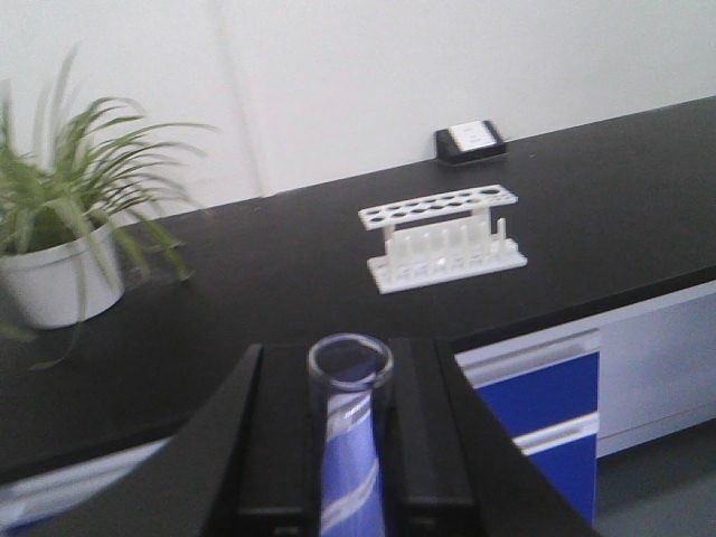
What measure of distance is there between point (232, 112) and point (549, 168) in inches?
27.52

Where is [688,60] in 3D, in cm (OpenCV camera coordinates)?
(91.0, -49.2, 148.4)

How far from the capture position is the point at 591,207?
0.965 meters

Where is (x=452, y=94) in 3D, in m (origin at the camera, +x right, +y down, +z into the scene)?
(0.255, -0.365, 1.338)

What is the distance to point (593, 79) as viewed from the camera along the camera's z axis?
1427mm

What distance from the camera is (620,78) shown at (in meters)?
1.448

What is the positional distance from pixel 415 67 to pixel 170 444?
51.17 inches

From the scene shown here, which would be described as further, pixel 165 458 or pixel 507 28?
pixel 507 28

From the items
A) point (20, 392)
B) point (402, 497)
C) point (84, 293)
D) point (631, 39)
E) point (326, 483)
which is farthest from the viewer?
point (631, 39)

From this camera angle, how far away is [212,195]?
1.270 metres

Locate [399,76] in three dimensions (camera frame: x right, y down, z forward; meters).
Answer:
(0.123, -0.392, 1.287)

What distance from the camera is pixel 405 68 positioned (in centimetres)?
128.3

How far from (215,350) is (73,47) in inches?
29.22

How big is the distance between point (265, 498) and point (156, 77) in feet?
3.937

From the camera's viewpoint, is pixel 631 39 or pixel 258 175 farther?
pixel 631 39

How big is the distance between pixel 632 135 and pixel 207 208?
1.010 meters

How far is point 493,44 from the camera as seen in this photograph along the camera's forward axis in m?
1.320

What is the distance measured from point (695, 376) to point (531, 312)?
953 mm

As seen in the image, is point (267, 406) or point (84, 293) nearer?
point (267, 406)

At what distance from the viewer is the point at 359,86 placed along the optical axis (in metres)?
1.270

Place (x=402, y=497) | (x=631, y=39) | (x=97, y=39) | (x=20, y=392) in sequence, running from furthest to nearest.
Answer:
1. (x=631, y=39)
2. (x=97, y=39)
3. (x=20, y=392)
4. (x=402, y=497)

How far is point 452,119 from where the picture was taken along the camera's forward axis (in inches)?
53.61

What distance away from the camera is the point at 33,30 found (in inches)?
41.80
